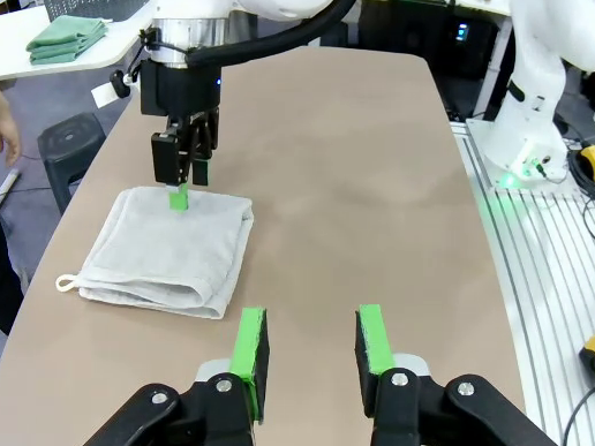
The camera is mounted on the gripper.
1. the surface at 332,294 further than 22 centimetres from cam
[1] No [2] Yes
[2]
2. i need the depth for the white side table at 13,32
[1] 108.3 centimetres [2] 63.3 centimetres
[1]
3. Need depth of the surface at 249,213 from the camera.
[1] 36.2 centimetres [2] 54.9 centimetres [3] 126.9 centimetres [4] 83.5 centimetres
[2]
